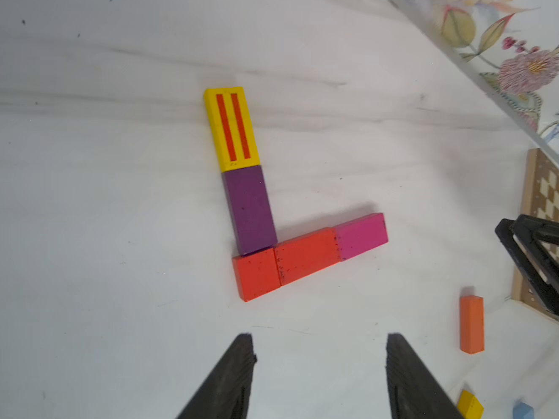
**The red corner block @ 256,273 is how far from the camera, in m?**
0.220m.

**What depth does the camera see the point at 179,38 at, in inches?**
8.5in.

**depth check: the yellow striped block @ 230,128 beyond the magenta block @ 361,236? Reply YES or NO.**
NO.

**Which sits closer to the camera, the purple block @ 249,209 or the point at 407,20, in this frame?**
The purple block @ 249,209.

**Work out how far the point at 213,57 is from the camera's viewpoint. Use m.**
0.226m.

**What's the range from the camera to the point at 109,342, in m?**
0.200m.

